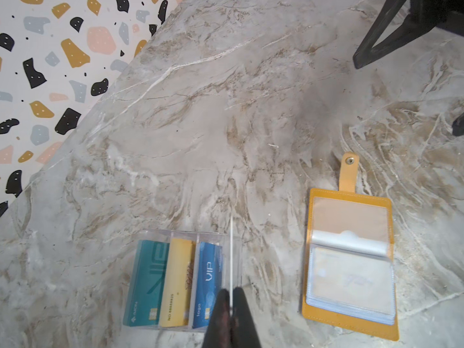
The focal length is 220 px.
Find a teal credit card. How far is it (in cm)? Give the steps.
Pixel: (142, 306)
Edges: (130, 281), (163, 286)
Size in pixels = sqrt((163 - 130)^2 + (286 - 281)^2) = 33 px
Real size ≈ 3.8 cm
Depth = focal length * real size / size in pixels = 220 * 3.8 / 33 = 25.3 cm
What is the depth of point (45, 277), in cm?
34.4
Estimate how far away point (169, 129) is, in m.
0.413
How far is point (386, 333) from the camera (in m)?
0.243
